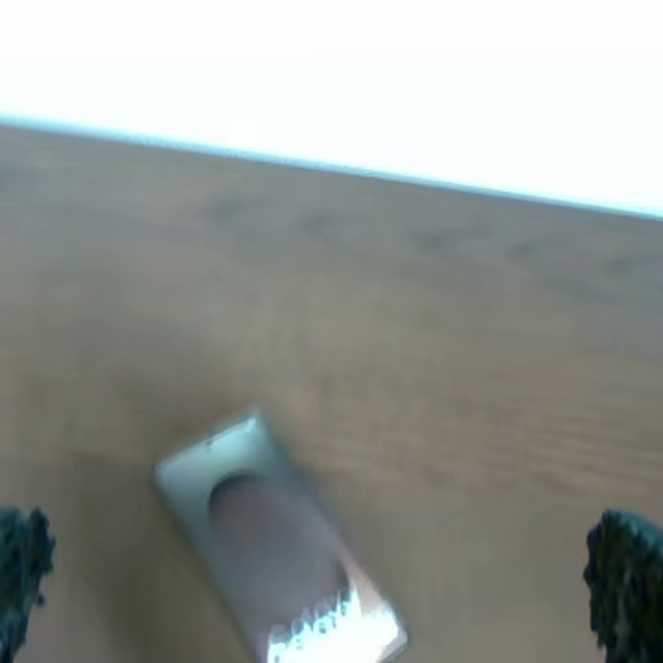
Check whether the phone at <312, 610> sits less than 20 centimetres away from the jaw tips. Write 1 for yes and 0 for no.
0

